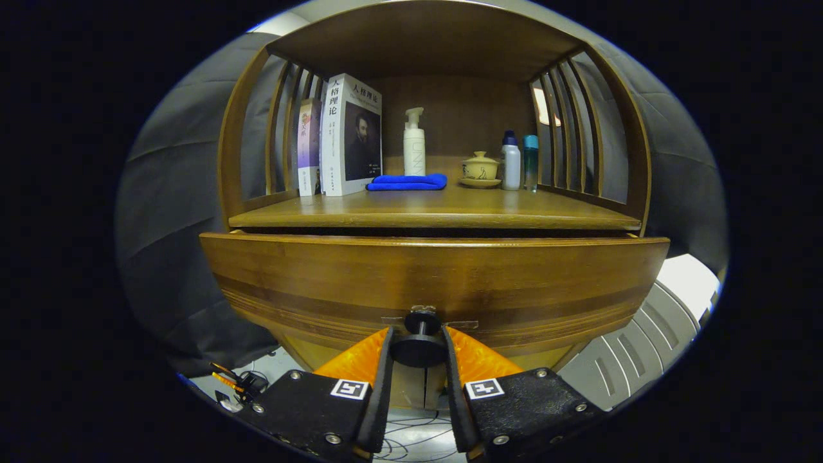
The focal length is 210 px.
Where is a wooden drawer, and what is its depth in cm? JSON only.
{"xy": [431, 283], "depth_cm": 12.7}
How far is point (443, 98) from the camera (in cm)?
41.9
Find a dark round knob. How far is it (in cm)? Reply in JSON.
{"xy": [418, 349], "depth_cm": 10.5}
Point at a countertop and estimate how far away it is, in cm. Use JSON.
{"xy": [437, 209], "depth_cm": 18.7}
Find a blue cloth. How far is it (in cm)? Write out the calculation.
Location: (407, 182)
Endpoints: (369, 183), (447, 181)
Size in the image = sqrt((447 - 369)^2 + (183 - 181)^2) = 78 px
Physical size ≈ 14.3 cm
Depth = focal length * physical size / size in the image = 210 * 14.3 / 78 = 38.5 cm
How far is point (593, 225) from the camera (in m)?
0.15
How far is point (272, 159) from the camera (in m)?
0.27
